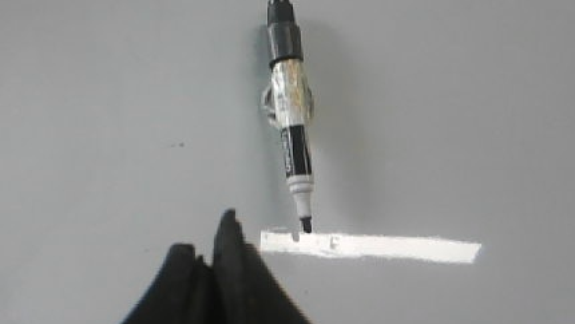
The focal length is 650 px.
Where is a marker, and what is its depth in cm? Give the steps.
Location: (289, 89)
Opposite edges: (275, 115), (310, 113)
Size in pixels = √((310 - 275)² + (115 - 113)²) = 35 px
Real size ≈ 2.0 cm
Depth = focal length · real size / size in pixels = 650 · 2.0 / 35 = 37.1 cm
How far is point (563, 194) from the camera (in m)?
0.379
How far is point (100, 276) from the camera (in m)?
0.368
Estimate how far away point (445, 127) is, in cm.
38.8
